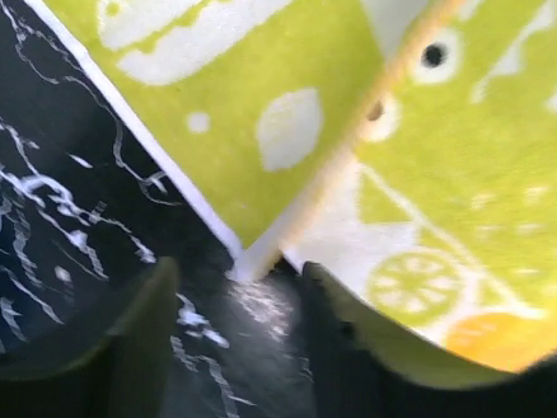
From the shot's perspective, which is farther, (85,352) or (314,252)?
(314,252)

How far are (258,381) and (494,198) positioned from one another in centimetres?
13.7

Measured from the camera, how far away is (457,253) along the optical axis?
0.727 ft

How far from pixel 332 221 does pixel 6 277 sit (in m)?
0.172

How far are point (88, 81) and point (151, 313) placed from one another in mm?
166

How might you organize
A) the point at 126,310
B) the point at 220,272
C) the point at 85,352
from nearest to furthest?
the point at 85,352
the point at 126,310
the point at 220,272

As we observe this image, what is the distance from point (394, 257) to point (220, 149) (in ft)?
0.302

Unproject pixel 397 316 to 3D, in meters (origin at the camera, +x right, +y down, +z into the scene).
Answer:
(0.053, 0.048, 0.225)

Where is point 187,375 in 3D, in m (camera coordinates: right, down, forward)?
(-0.045, 0.083, 0.244)

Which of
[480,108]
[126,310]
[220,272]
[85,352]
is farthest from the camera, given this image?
[220,272]

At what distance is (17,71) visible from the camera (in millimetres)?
242

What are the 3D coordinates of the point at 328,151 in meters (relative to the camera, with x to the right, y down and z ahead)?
(0.022, -0.025, 0.223)

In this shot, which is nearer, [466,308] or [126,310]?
[126,310]

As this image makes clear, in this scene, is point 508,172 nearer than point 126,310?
No

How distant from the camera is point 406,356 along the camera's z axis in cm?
8.1

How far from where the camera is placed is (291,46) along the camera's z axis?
0.220 meters

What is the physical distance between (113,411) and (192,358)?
6.60 inches

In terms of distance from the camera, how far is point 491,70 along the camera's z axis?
0.213m

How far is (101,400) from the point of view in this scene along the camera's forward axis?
75mm

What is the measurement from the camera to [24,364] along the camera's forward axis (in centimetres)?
6.8

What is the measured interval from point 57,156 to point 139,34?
7.4cm

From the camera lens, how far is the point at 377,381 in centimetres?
7.0

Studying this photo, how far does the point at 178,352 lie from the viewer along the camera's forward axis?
0.244 m
